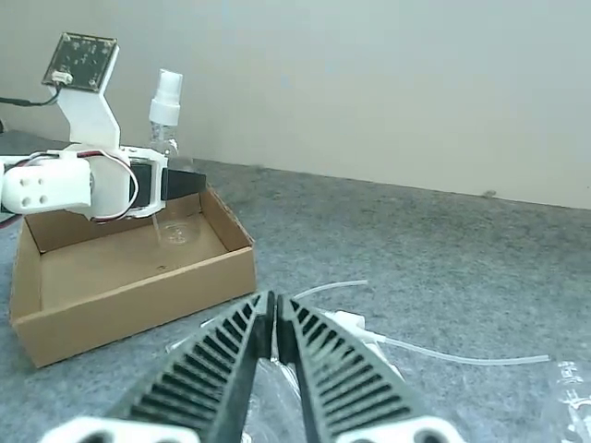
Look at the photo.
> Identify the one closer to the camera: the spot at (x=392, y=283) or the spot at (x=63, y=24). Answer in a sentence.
The spot at (x=392, y=283) is closer to the camera.
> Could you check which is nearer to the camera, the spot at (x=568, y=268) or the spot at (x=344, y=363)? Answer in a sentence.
It's the spot at (x=344, y=363).
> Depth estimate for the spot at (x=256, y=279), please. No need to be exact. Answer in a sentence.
I'd estimate 12 inches.
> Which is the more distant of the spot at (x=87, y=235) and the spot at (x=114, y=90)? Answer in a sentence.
That's the spot at (x=114, y=90).
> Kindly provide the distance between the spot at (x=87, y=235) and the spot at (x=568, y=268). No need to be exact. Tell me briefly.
Best guess: 16 inches.
